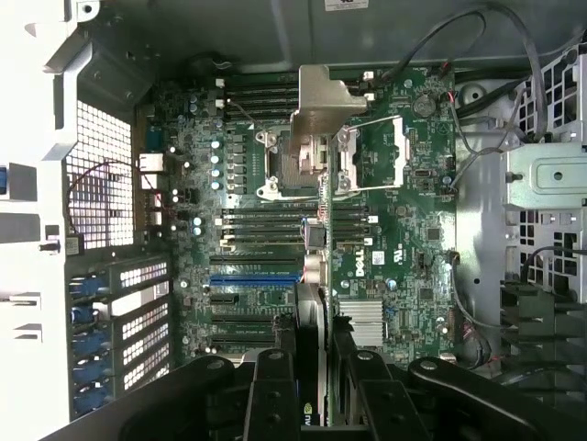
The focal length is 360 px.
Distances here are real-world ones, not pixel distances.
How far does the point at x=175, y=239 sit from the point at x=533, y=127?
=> about 36.1 centimeters
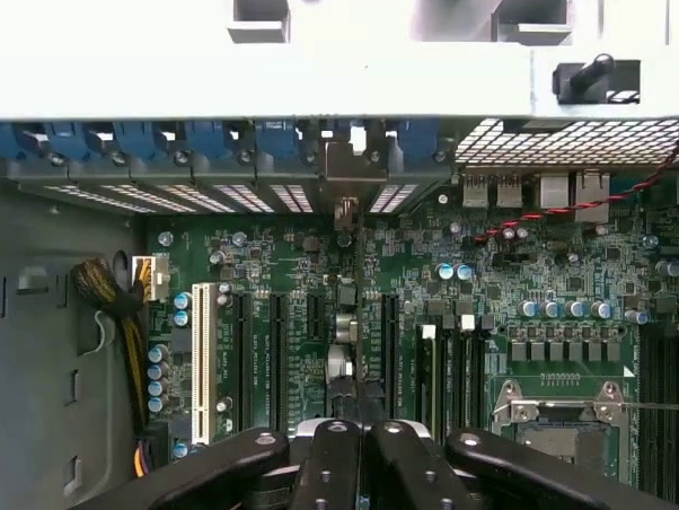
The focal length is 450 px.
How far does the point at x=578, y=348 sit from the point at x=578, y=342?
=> about 0.3 centimeters
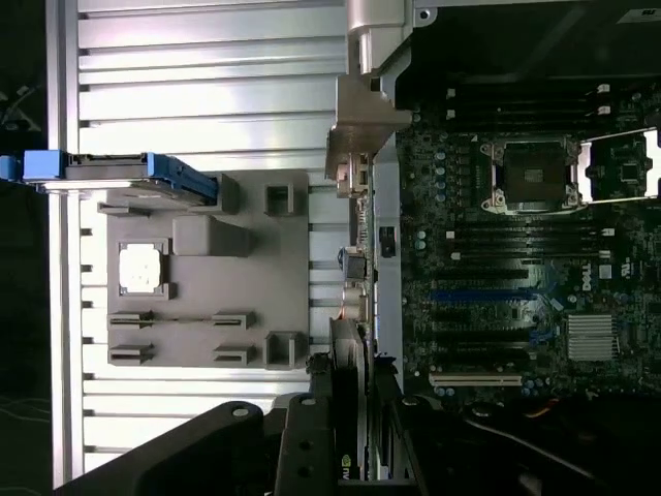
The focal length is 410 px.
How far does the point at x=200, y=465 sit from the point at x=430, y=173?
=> about 36.3 centimeters
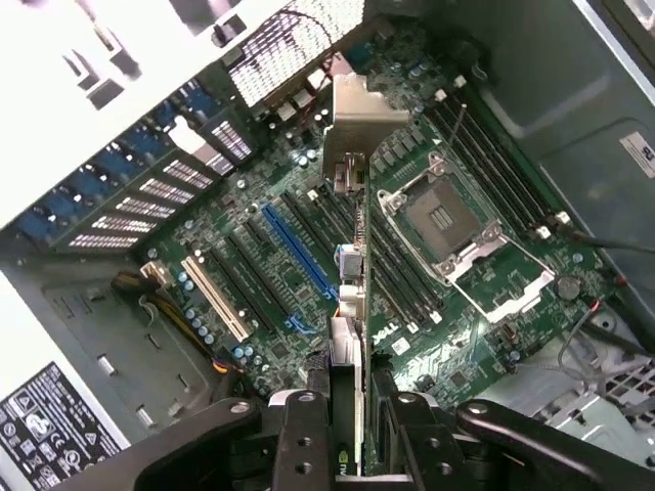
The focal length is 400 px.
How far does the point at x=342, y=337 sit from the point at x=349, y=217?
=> about 20.8 centimeters
